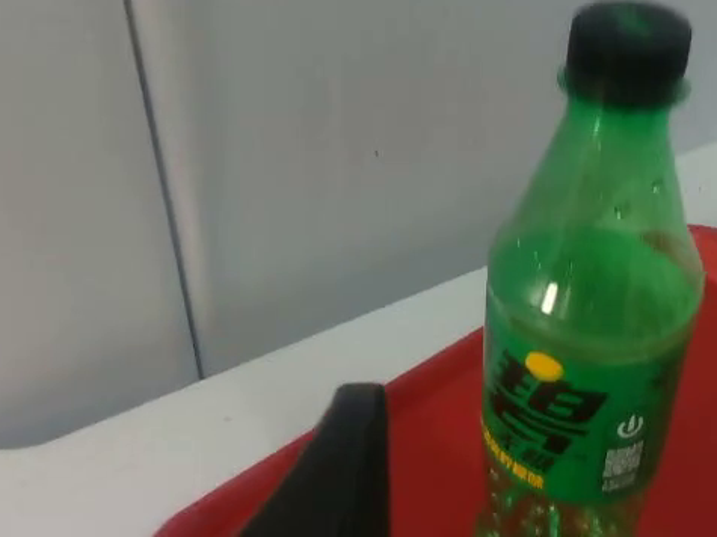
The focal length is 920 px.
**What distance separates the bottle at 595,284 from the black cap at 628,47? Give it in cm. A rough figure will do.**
Roughly 7 cm in a straight line.

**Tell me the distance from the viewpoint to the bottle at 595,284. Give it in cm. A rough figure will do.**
Roughly 25 cm.

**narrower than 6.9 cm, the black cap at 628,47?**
yes

